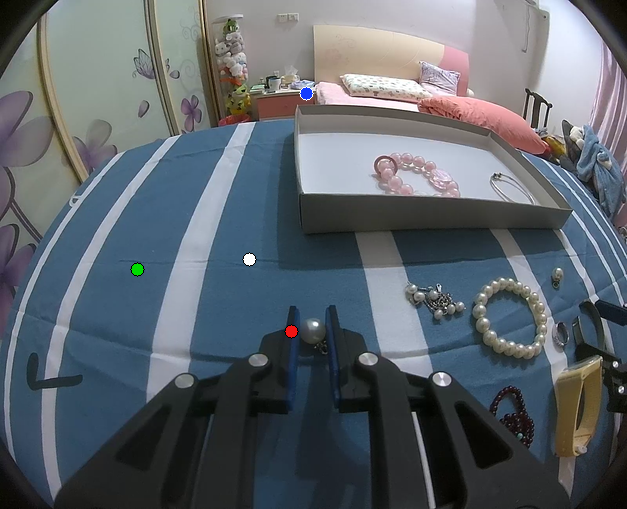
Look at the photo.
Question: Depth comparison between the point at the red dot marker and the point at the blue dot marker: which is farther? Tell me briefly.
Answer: My answer is the point at the blue dot marker.

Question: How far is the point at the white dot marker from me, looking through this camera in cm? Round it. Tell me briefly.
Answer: Roughly 16 cm from the viewpoint.

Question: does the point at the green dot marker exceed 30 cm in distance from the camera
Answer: nope

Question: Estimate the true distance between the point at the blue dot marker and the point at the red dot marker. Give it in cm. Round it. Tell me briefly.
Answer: 184 cm or so.

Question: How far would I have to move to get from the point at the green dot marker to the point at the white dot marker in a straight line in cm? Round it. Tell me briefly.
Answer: I'd say 9 cm.

